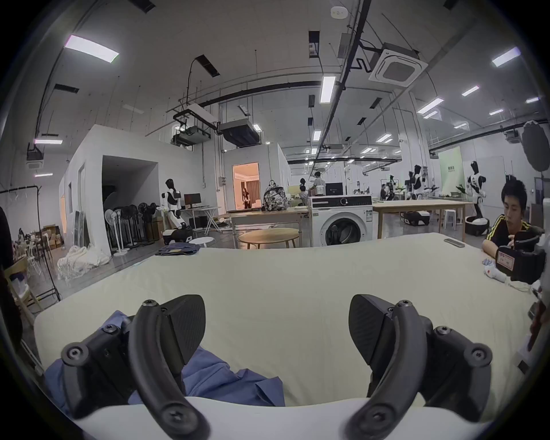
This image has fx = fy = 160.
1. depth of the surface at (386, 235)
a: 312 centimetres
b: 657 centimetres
a
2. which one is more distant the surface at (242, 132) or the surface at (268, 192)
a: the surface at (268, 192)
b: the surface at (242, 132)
b
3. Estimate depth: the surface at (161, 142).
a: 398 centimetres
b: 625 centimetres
a
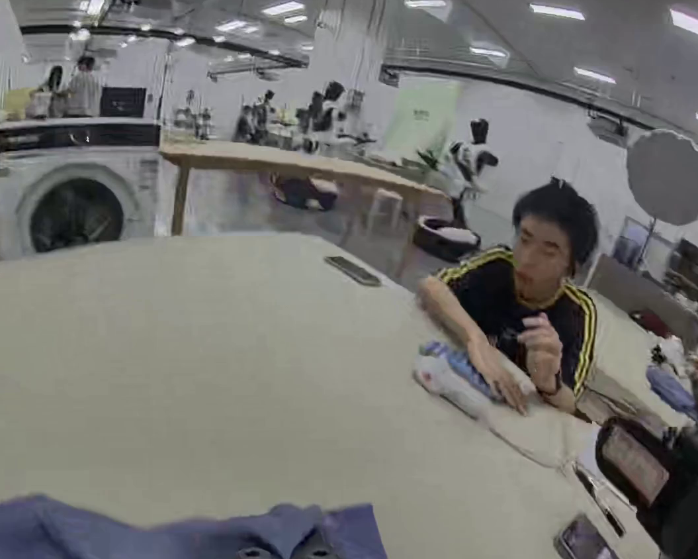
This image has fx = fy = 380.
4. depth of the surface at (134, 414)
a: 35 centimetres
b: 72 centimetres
a
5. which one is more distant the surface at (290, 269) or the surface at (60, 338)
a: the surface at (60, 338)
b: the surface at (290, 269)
b
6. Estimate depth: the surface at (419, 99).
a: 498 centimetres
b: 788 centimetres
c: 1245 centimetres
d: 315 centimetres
a
